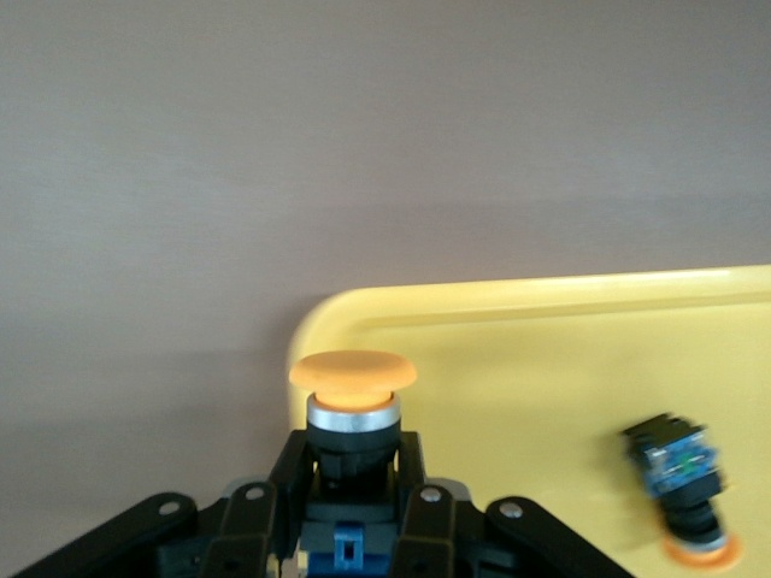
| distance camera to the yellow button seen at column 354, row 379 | 140 mm |
